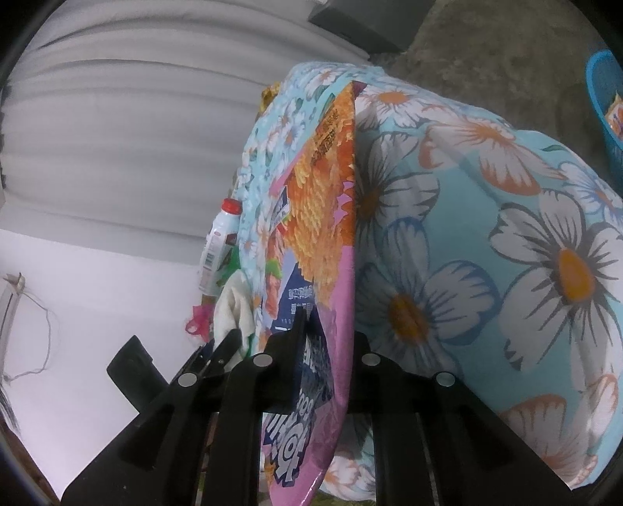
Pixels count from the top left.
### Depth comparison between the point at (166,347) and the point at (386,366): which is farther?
The point at (166,347).

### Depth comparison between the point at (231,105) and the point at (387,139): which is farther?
The point at (231,105).

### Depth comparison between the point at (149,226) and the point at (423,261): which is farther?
The point at (149,226).

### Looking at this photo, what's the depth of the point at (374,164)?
About 4 inches.

